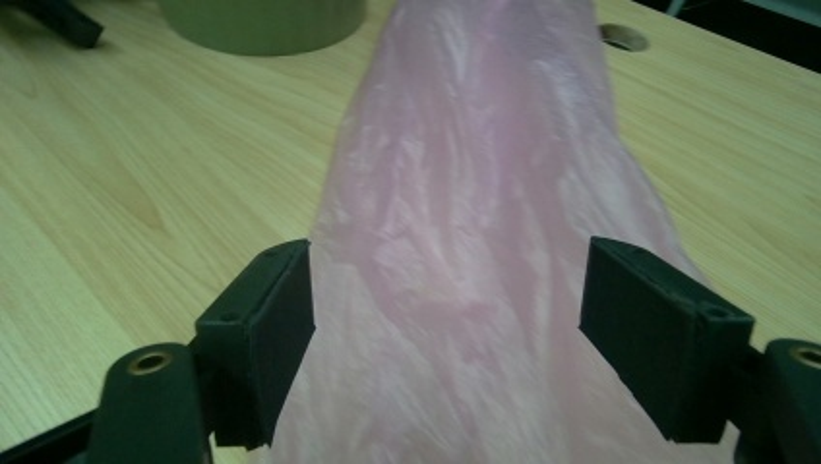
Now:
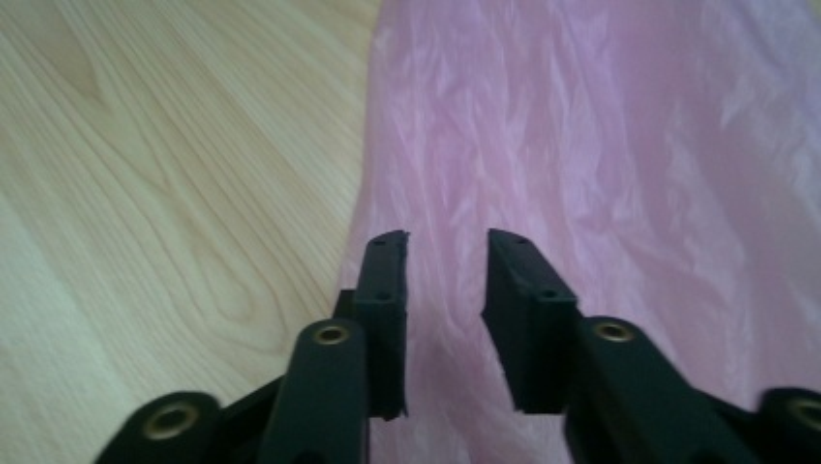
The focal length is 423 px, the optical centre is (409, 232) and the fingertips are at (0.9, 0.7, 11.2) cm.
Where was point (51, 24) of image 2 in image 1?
[121, 178]
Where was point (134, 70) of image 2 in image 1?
[186, 205]
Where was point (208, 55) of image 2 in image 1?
[238, 188]
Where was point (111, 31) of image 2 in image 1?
[165, 178]
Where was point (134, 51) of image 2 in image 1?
[184, 191]
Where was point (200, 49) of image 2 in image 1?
[231, 184]
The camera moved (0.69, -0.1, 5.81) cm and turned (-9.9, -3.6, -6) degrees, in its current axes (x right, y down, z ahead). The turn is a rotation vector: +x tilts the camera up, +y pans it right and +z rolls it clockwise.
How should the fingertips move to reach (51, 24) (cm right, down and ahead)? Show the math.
Same point in image 1: (121, 178)
Lens distortion: small
With the camera's turn undone = (121, 178) rotated by (9.9, 3.6, 6) degrees = (158, 76)
Parallax in x = 158 - 51 = 107 px
Pixels from centre = 158 - 409 = -251 px
Depth = (focal length * move right - pixels from centre * move ahead) / parallax = (423 * 0.69 - (-251) * 5.81) / 107 = (291.87 - (-1458.31)) / 107 = 1750.18 / 107 = 16.4 cm
Right of the camera: about -14.0 cm
Down from the camera: about -8.2 cm
Offset = (right, down, depth) - fingertips = (-14.0, -8.2, 16.4) - (0.9, 0.7, 11.2) = (-14.9, -8.9, 5.2) cm
Is that point where the fingertips would close? no
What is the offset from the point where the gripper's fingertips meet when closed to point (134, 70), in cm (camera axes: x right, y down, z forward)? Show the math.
Same point in image 1: (186, 205)
Lens distortion: small
With the camera's turn undone = (186, 205) rotated by (9.9, 3.6, 6) degrees = (221, 110)
Parallax in x = 221 - 134 = 87 px
Pixels from centre = 221 - 409 = -188 px
Depth = (focal length * move right - pixels from centre * move ahead) / parallax = (423 * 0.69 - (-188) * 5.81) / 87 = (291.87 - (-1092.28)) / 87 = 1384.15 / 87 = 15.9 cm
Right of the camera: about -10.5 cm
Down from the camera: about -6.2 cm
Offset = (right, down, depth) - fingertips = (-10.5, -6.2, 15.9) - (0.9, 0.7, 11.2) = (-11.4, -6.9, 4.7) cm
Is that point where the fingertips would close? no
